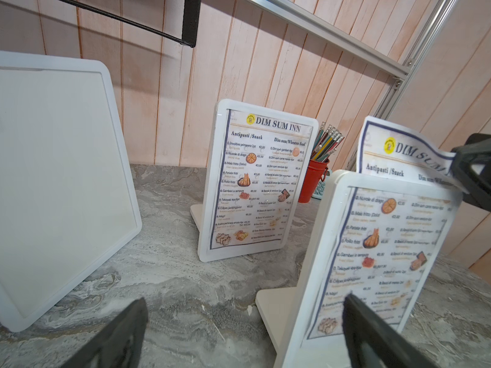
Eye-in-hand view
Rebuilding this photo as paper cutout layers, should the colourful Special Menu near (264,150) be placed behind the red pencil cup near (318,169)?
1. yes 2. no
Answer:
2
Which half of the photo would you search to find the paper near (397,154), right or left?
1. right 2. left
Answer:
1
